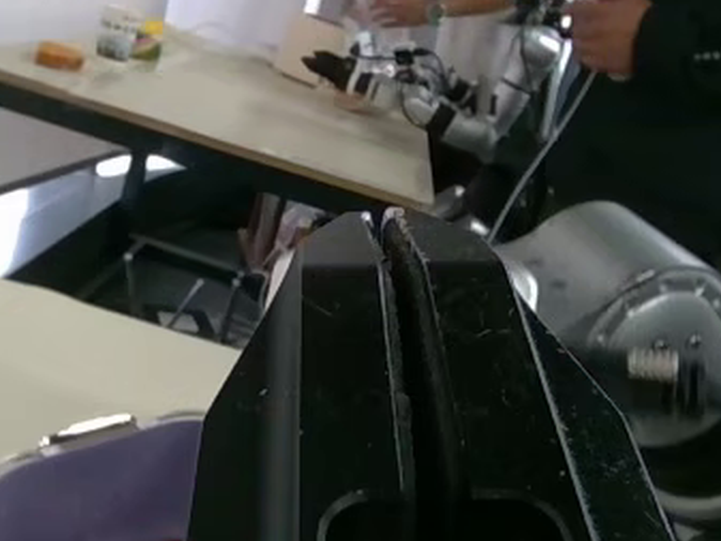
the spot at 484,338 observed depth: 70 millimeters.
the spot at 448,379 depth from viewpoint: 66 millimeters.
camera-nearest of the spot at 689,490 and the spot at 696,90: The spot at 689,490.
